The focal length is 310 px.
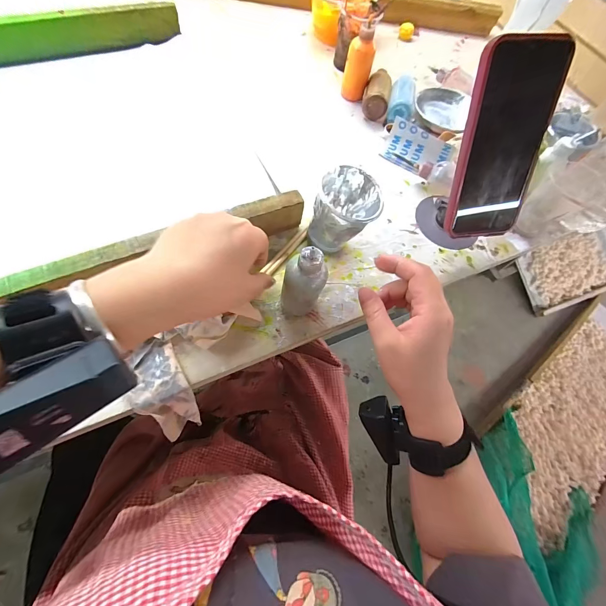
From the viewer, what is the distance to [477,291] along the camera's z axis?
4.386 feet

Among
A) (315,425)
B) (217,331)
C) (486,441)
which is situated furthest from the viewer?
(486,441)

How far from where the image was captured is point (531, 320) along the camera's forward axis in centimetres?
133.4

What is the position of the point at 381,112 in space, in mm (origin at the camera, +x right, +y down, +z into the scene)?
(113, -273, 445)

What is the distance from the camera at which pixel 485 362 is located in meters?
1.276

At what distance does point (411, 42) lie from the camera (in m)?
0.576

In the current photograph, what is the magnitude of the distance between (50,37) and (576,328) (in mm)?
1882

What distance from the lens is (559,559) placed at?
92.4 centimetres

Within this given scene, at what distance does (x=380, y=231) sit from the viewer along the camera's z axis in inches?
14.60

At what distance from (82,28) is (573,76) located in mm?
796

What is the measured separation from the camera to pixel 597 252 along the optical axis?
1.517 metres

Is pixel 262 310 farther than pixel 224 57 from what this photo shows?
No

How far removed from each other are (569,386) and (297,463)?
4.551ft

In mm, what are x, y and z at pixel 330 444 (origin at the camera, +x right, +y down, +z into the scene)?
(38, 199, 429)

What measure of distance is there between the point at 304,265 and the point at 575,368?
62.40 inches

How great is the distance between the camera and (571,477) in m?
1.082

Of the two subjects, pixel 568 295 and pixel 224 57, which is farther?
pixel 568 295

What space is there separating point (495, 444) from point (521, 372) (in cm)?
34.3

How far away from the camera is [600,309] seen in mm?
1403

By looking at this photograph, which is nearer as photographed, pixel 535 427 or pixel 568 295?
pixel 535 427

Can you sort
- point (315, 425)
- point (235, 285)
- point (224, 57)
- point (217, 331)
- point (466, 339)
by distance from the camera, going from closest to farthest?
point (235, 285), point (217, 331), point (315, 425), point (224, 57), point (466, 339)

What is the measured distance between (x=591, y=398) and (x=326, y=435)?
1.408m

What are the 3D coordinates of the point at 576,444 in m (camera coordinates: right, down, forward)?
(1.006, 0.520, 1.129)
